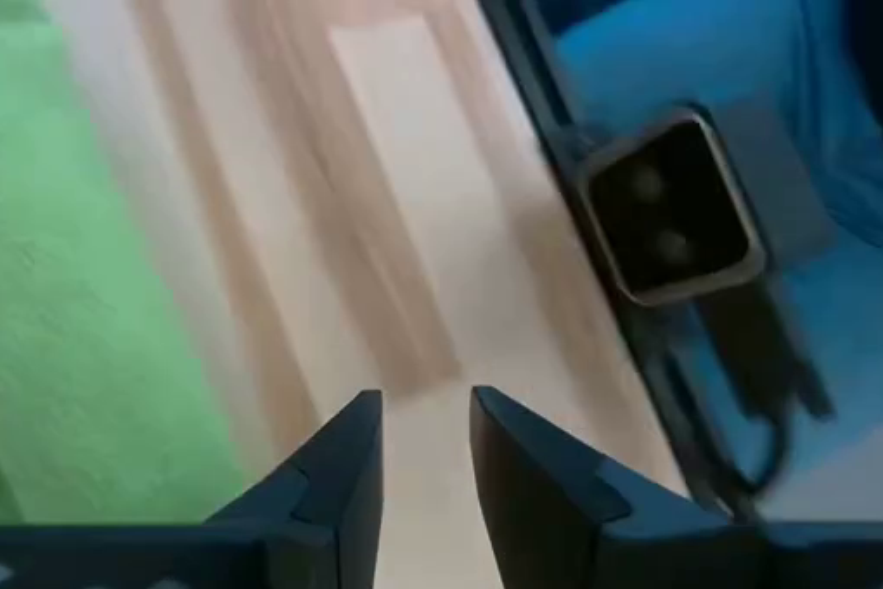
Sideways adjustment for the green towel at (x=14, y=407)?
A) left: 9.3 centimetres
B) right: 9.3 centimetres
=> A) left: 9.3 centimetres
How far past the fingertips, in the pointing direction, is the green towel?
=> 1.8 centimetres.
